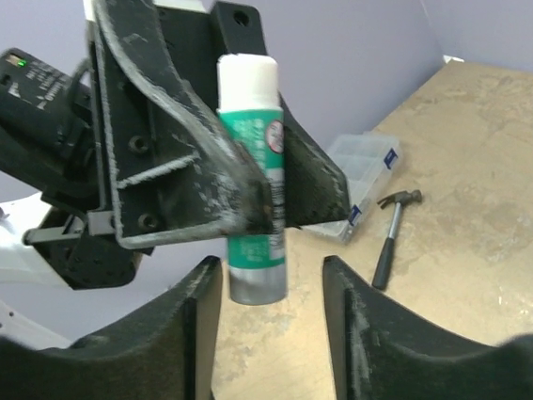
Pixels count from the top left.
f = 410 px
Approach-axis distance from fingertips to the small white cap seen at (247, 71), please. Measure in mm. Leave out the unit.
29
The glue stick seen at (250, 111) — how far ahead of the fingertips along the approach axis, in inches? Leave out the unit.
0.8
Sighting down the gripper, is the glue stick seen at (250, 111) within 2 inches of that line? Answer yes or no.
No
